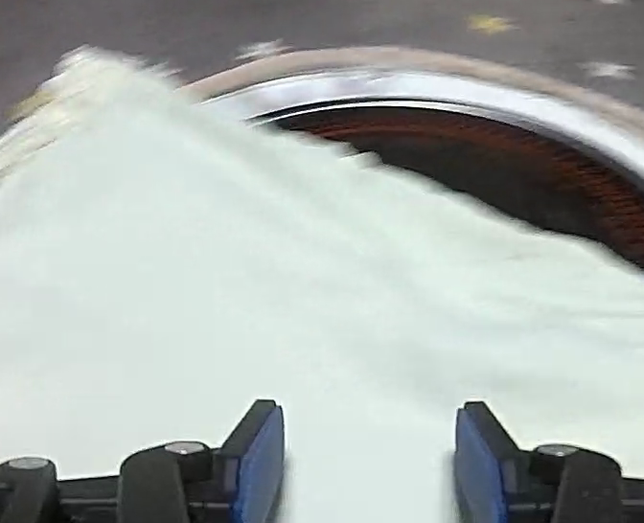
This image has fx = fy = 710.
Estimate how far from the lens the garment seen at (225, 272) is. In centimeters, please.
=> Roughly 23.2 cm.
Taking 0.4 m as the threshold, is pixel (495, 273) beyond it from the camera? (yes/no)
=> No.
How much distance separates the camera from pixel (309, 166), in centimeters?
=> 27.3 cm.
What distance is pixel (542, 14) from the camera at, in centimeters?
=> Roughly 39.2 cm from the viewpoint.
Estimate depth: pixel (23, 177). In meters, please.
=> Around 0.250 m.
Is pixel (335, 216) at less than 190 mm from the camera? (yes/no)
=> No.
